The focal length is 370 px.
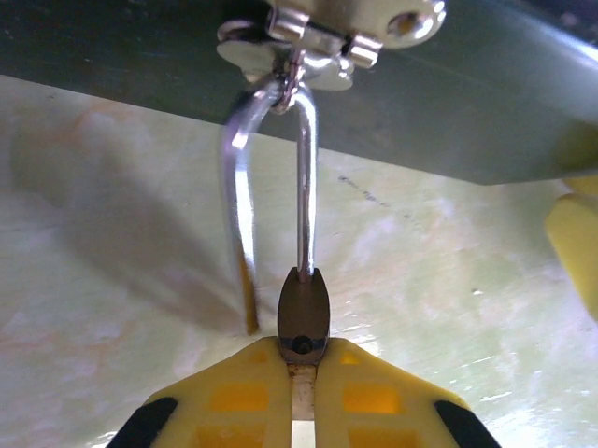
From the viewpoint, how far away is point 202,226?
11.1 centimetres

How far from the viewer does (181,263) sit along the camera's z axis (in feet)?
0.357

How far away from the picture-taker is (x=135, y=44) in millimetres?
69

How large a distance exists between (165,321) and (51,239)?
0.038 m

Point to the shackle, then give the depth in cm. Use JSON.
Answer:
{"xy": [306, 188], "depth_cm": 7.8}

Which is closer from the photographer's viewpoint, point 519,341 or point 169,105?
point 169,105

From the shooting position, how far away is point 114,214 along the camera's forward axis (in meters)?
0.102

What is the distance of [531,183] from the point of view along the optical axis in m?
0.166

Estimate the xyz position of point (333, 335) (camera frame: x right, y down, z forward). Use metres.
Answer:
(0.012, 0.039, 0.128)

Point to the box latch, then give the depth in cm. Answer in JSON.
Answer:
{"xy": [313, 36], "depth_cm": 5.5}

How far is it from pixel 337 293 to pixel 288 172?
4.6 cm

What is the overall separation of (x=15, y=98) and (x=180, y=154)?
4.2 centimetres

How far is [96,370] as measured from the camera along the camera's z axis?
10.1cm

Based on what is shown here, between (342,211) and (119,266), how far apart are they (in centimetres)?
7.3

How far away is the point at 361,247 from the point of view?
13.2cm

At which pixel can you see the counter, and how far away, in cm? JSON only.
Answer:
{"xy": [111, 280], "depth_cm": 10.2}

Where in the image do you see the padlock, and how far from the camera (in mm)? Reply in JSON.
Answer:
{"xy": [304, 316], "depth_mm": 87}

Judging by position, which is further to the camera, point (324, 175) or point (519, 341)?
point (519, 341)

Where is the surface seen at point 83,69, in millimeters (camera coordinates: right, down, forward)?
(-50, -35, 84)

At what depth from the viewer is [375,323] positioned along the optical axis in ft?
0.443

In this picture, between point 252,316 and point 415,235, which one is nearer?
point 252,316
